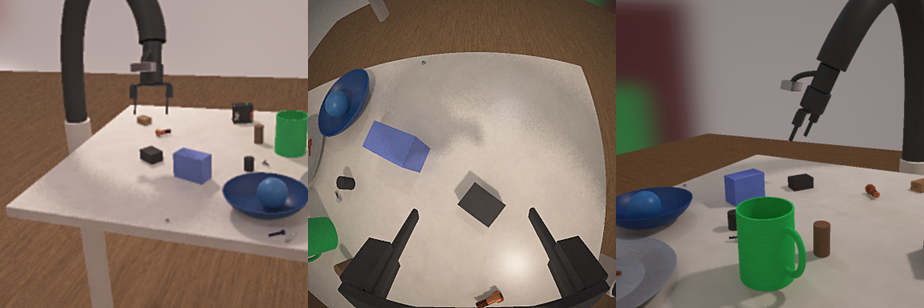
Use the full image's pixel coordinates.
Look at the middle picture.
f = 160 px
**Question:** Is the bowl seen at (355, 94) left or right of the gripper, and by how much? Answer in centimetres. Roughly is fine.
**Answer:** Left by 31 cm

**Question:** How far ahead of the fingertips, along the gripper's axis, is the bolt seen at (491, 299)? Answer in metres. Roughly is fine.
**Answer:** 0.03 m

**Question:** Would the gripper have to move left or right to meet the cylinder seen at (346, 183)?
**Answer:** Left

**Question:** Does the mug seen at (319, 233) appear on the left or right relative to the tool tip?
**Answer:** Left

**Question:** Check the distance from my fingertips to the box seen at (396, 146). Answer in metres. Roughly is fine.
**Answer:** 0.15 m

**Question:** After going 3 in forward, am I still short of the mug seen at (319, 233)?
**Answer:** No

